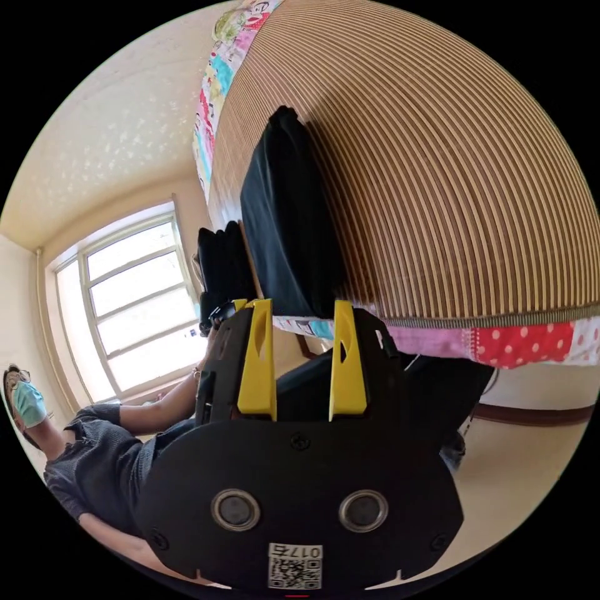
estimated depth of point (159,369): 52 in.
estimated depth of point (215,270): 20 in.
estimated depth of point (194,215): 49 in.
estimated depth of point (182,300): 54 in.
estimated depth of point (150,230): 48 in.
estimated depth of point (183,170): 41 in.
